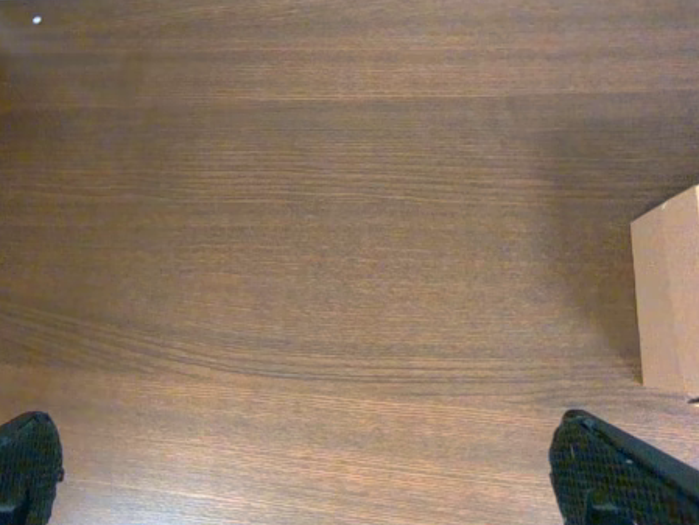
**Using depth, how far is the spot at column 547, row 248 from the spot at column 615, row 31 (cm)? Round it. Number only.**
22

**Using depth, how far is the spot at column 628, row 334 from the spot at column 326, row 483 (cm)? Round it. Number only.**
28

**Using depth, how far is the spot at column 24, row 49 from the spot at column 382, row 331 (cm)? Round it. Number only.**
52

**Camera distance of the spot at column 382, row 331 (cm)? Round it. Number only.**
45

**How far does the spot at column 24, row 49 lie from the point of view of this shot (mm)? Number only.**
553

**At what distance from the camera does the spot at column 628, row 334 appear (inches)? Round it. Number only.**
17

